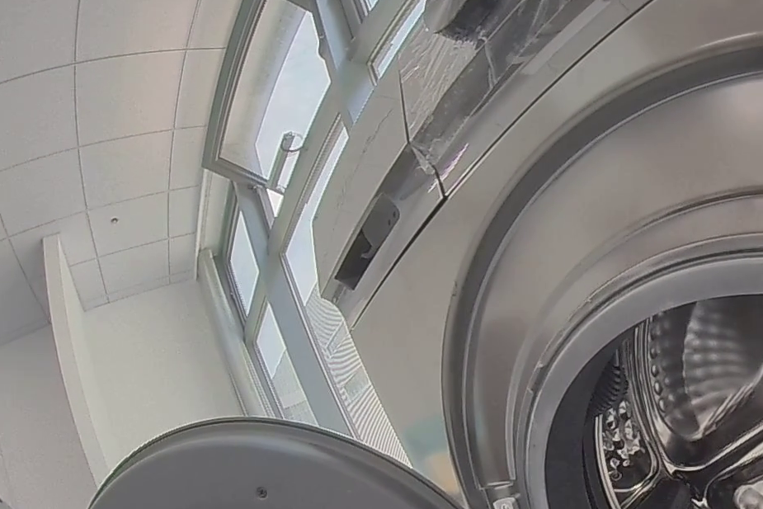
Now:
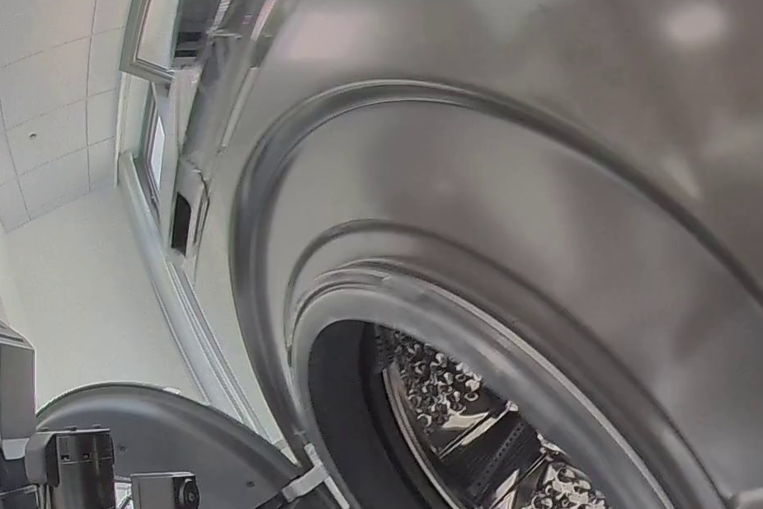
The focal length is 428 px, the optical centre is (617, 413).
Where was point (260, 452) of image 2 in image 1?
[440, 508]
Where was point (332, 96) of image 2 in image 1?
[758, 52]
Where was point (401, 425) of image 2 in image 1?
[604, 482]
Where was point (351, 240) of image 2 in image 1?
[725, 213]
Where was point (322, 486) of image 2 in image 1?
out of view
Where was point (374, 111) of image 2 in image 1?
out of view
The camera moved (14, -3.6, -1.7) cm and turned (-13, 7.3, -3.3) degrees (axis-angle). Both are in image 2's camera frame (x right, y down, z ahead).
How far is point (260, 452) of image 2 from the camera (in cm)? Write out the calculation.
Same point in image 1: (440, 508)
Lens distortion: too large to triangulate
Estimated depth ≈ 29.9 cm
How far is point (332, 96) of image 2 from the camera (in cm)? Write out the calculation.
Same point in image 1: (758, 52)
Lens distortion: too large to triangulate
Estimated depth ≈ 10.7 cm
